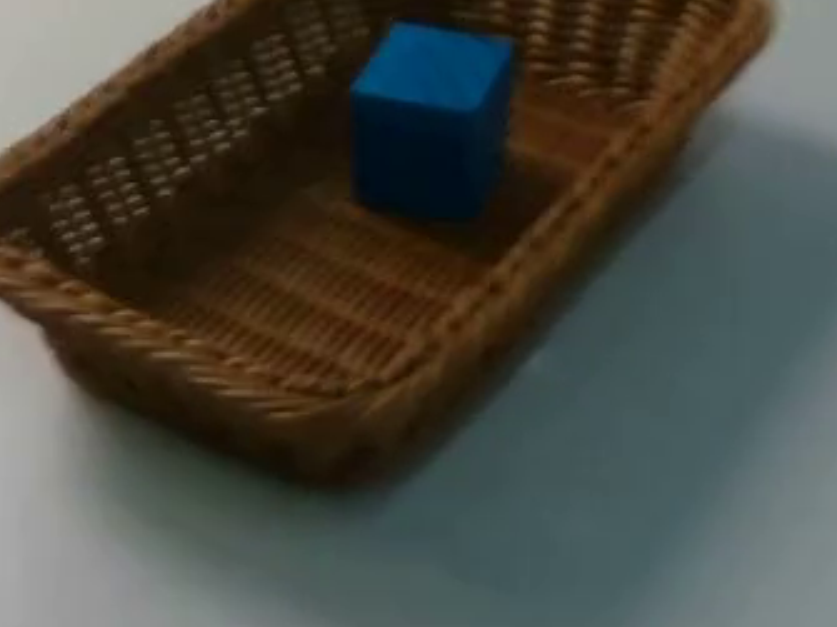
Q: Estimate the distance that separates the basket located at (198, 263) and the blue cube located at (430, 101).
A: 0.110 m.
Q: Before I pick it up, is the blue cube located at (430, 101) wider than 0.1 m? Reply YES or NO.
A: NO.
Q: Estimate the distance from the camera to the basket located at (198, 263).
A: 0.596 m.
